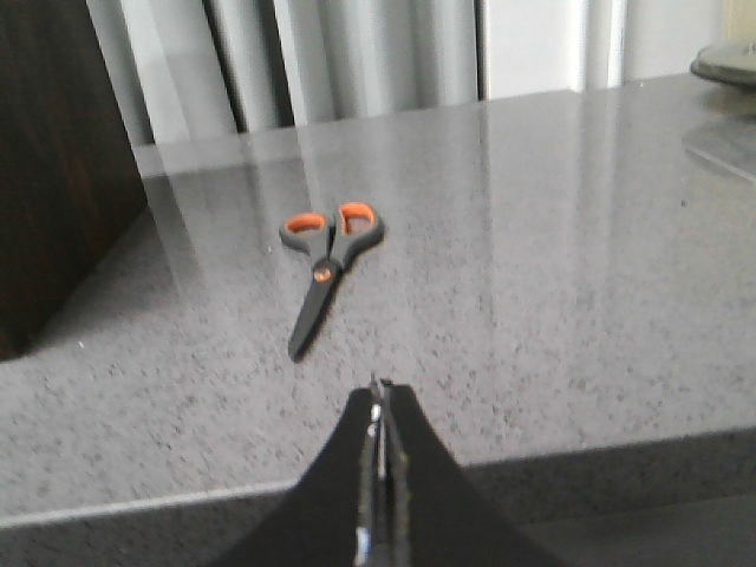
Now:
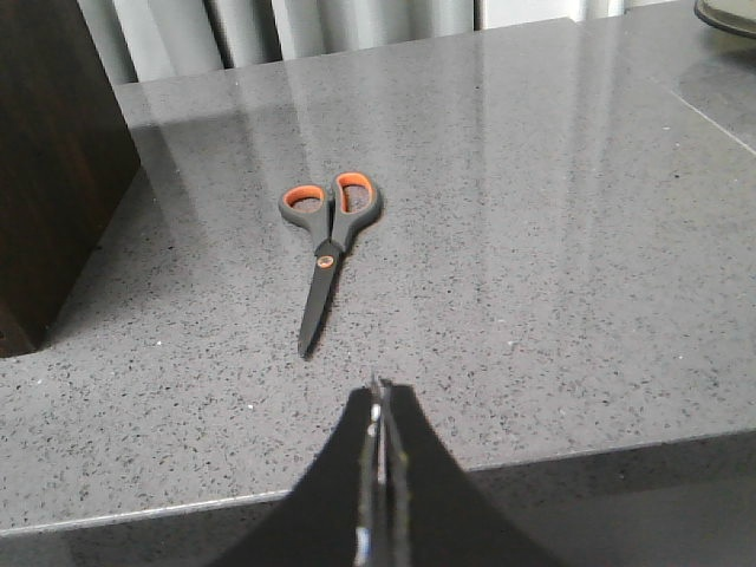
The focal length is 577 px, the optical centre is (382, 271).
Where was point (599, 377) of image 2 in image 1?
[611, 374]
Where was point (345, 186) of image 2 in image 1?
[347, 215]
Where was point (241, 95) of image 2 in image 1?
[252, 151]
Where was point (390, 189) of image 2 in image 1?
[392, 219]
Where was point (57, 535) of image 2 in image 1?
[7, 532]
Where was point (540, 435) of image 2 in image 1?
[548, 428]
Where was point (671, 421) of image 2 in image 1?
[693, 414]
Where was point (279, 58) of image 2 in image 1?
[291, 124]
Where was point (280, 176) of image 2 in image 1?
[283, 212]
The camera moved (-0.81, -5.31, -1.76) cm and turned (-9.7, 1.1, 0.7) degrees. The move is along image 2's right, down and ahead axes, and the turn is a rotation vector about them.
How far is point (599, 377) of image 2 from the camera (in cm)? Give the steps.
In image 1: (611, 374)
Lens distortion: small
Corrected for the turn = (611, 374) rotated by (9.7, -1.1, -0.7) degrees = (596, 272)
Parallax in y = 272 - 377 = -105 px
Pixels from centre = 272 - 271 = 1 px
Depth = (focal length * move down - pixels from centre * move ahead) / parallax = (577 * (-5.31) - 1 * (-1.76)) / (-105) = (-3063.87 - (-1.76)) / (-105) = -3062.11 / (-105) = 29.2 cm
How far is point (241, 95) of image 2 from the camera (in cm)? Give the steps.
In image 1: (252, 151)
Lens distortion: small
Corrected for the turn = (252, 151) rotated by (9.7, -1.1, -0.7) degrees = (231, 45)
Parallax in y = 45 - 95 = -50 px
Pixels from centre = 45 - 271 = -226 px
Depth = (focal length * move down - pixels from centre * move ahead) / parallax = (577 * (-5.31) - (-226) * (-1.76)) / (-50) = (-3063.87 - 397.76) / (-50) = -3461.63 / (-50) = 69.2 cm
